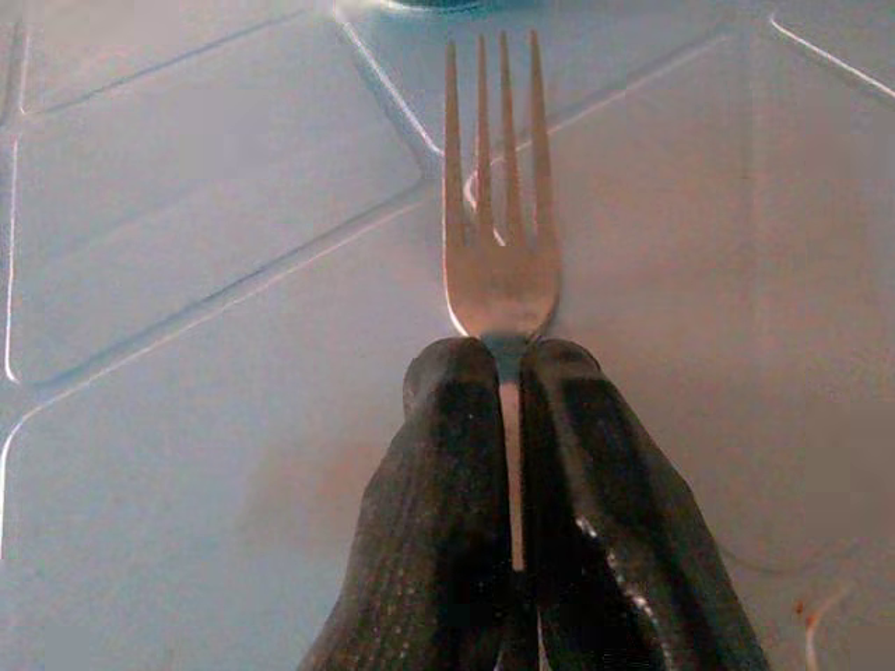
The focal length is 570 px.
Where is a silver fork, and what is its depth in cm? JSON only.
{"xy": [501, 278], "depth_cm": 11.9}
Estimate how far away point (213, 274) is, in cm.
13.2
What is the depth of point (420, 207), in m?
0.133
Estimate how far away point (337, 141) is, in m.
0.152
